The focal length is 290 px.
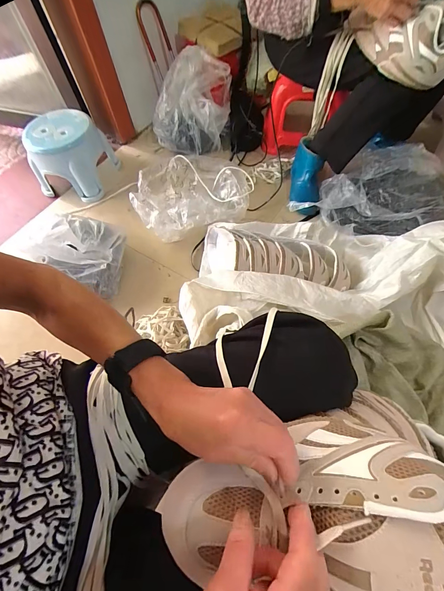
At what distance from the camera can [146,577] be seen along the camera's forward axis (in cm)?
35.7

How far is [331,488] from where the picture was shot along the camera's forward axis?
0.691 ft

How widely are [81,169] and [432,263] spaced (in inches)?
43.81

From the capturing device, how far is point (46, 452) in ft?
0.966

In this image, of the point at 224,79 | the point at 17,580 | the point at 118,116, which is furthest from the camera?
the point at 118,116

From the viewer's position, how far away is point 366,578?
0.182 m

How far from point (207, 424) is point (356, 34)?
93.0cm

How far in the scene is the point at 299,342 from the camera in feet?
1.016

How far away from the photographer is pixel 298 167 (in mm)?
996

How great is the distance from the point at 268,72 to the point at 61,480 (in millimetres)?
1157

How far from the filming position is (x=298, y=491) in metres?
0.220

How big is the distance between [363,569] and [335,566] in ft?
0.059

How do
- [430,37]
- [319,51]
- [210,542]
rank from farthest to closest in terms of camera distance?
[319,51]
[430,37]
[210,542]

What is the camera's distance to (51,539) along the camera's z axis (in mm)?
268

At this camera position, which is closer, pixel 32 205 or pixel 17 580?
pixel 17 580

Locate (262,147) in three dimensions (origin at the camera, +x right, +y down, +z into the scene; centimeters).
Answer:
(16.0, -58.0, 114.4)

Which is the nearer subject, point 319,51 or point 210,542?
point 210,542

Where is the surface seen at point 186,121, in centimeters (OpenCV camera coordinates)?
(-13.3, -65.0, 108.8)

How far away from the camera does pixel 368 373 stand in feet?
1.746

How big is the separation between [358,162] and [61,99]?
1151 millimetres

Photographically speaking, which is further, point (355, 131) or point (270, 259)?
point (355, 131)

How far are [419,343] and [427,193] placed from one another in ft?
1.999

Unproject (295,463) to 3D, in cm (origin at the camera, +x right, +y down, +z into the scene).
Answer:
(5.2, 12.0, 20.8)
